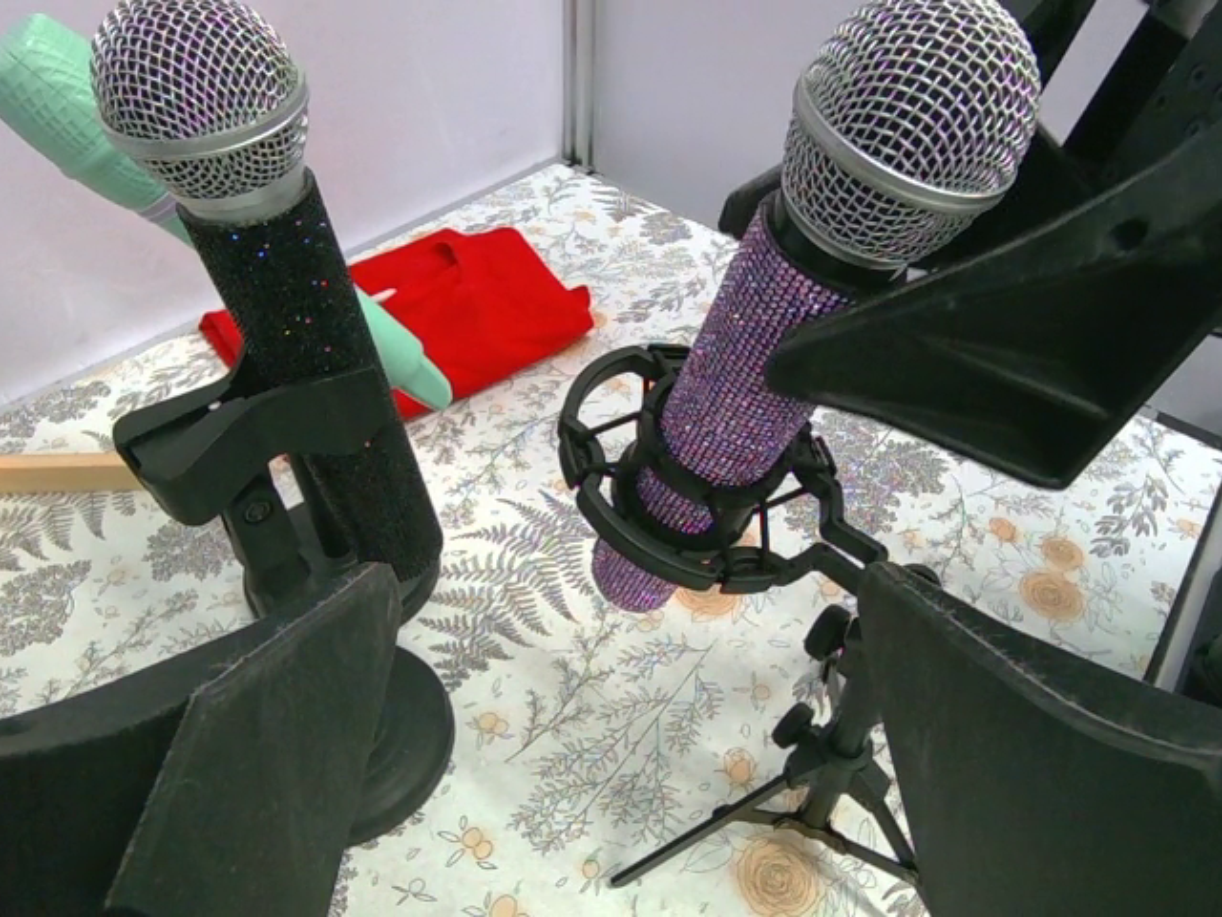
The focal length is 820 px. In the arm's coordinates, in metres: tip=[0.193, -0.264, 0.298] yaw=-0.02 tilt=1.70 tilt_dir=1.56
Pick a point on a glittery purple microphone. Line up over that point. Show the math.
Glittery purple microphone: at (919, 85)
Going straight down, the gripper lands: below the picture
Error right in the picture ≈ 0.052 m
Error up in the picture ≈ 0.070 m
Picture right, in the arm's axes = (cos(yaw), sin(yaw)) = (cos(-0.02), sin(-0.02)) = (1.000, -0.020)
Picture up, in the arm's axes = (-sin(yaw), cos(yaw)) = (0.020, 1.000)
Move = error right · picture right + error up · picture up = 0.052 · (1.000, -0.020) + 0.070 · (0.020, 1.000) = (0.053, 0.069) m
Goal = tip + move = (0.193, -0.264) + (0.053, 0.069) = (0.246, -0.195) m
Length of the move = √(0.053² + 0.069²) = 0.087 m
Lined up to begin with (within 0.02 m)? 0.087 ≥ 0.02, so no
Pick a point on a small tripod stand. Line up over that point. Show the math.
Small tripod stand: at (829, 768)
Going straight down, the gripper lands: below the picture
Error right in the picture ≈ 0.091 m
Error up in the picture ≈ 0.066 m
Picture right, in the arm's axes = (cos(yaw), sin(yaw)) = (cos(-0.02), sin(-0.02)) = (1.000, -0.020)
Picture up, in the arm's axes = (-sin(yaw), cos(yaw)) = (0.020, 1.000)
Move = error right · picture right + error up · picture up = 0.091 · (1.000, -0.020) + 0.066 · (0.020, 1.000) = (0.092, 0.064) m
Goal = tip + move = (0.193, -0.264) + (0.092, 0.064) = (0.285, -0.200) m
Length of the move = √(0.092² + 0.064²) = 0.112 m
Lined up to begin with (within 0.02 m)? 0.112 ≥ 0.02, so no
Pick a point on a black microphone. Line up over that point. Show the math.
Black microphone: at (199, 86)
Going straight down, the gripper lands: below the picture
Error right in the picture ≈ -0.109 m
Error up in the picture ≈ 0.109 m
Picture right, in the arm's axes = (cos(yaw), sin(yaw)) = (cos(-0.02), sin(-0.02)) = (1.000, -0.020)
Picture up, in the arm's axes = (-sin(yaw), cos(yaw)) = (0.020, 1.000)
Move = error right · picture right + error up · picture up = -0.109 · (1.000, -0.020) + 0.109 · (0.020, 1.000) = (-0.107, 0.111) m
Goal = tip + move = (0.193, -0.264) + (-0.107, 0.111) = (0.086, -0.153) m
Length of the move = √((-0.107)² + 0.111²) = 0.154 m
Lined up to begin with (within 0.02 m)? 0.154 ≥ 0.02, so no
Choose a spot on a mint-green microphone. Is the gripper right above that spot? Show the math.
Mint-green microphone: at (31, 77)
Going straight down, the gripper lands: below the picture
Error right in the picture ≈ -0.207 m
Error up in the picture ≈ 0.192 m
Picture right, in the arm's axes = (cos(yaw), sin(yaw)) = (cos(-0.02), sin(-0.02)) = (1.000, -0.020)
Picture up, in the arm's axes = (-sin(yaw), cos(yaw)) = (0.020, 1.000)
Move = error right · picture right + error up · picture up = -0.207 · (1.000, -0.020) + 0.192 · (0.020, 1.000) = (-0.203, 0.196) m
Goal = tip + move = (0.193, -0.264) + (-0.203, 0.196) = (-0.010, -0.068) m
Length of the move = √((-0.203)² + 0.196²) = 0.282 m
Lined up (within 0.02 m)? 0.282 ≥ 0.02, so no
